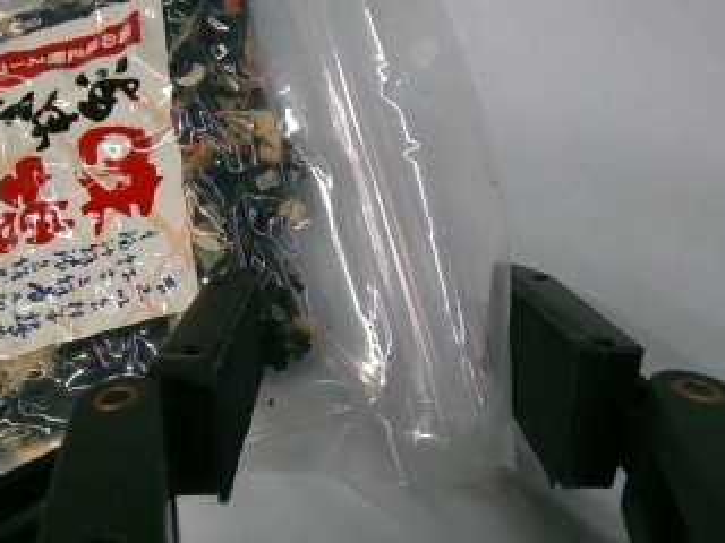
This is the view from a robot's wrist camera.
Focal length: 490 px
the point at [372, 197] depth estimate: 4.2 in
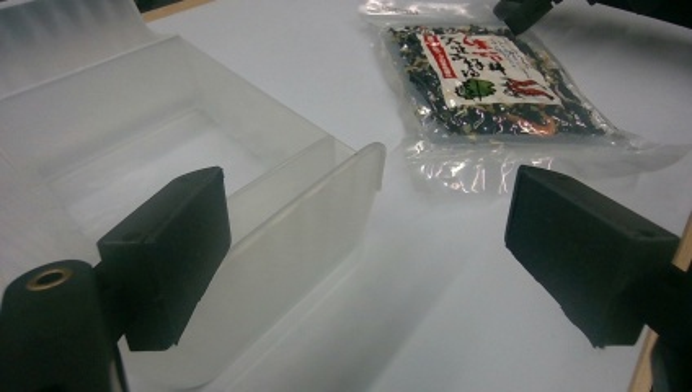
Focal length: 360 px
the point at [150, 240] depth estimate: 2.5 in
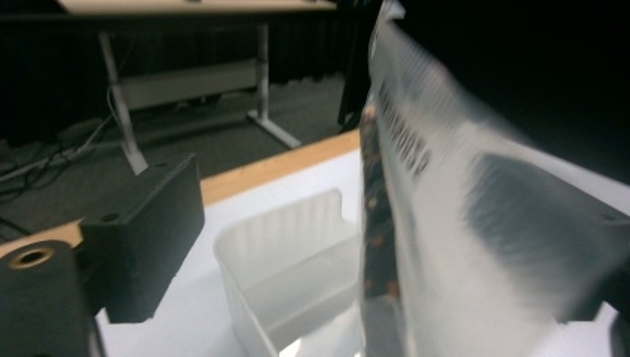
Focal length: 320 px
the point at [335, 79] depth estimate: 115.2 in
